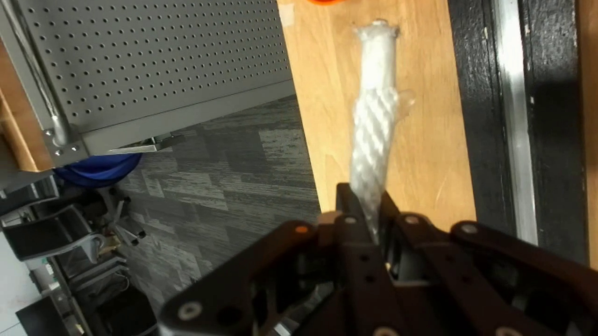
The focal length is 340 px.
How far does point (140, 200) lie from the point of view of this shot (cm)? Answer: 318 cm.
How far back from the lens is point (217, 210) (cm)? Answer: 225 cm.
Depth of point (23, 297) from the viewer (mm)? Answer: 3549 mm.
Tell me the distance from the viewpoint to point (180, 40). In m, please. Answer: 0.86 m.
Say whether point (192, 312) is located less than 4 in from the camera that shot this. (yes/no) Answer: Yes.
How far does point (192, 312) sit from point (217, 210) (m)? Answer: 2.24 m.
